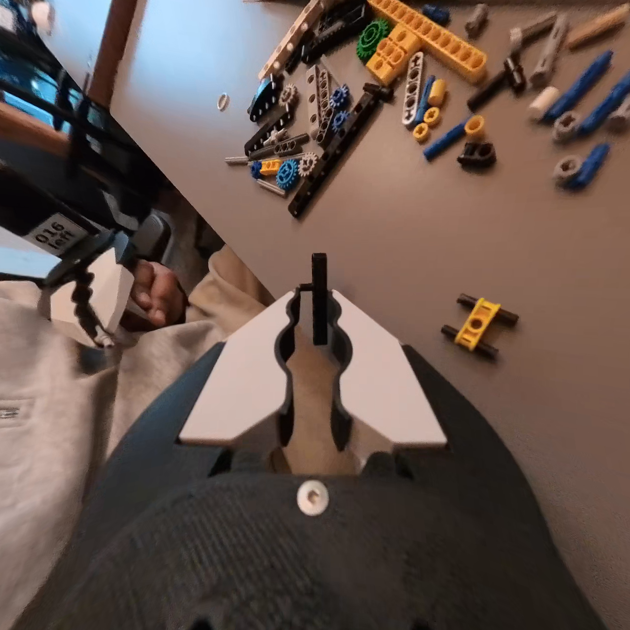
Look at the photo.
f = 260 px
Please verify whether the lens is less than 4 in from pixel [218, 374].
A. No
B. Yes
B
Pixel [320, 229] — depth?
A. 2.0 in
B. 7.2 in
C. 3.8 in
B
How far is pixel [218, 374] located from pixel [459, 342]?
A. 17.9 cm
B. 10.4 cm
B
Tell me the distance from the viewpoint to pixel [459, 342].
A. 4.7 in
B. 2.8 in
A
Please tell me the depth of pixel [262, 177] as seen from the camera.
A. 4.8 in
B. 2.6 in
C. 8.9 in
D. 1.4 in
C
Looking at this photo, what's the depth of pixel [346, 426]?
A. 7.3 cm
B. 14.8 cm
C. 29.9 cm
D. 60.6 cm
A
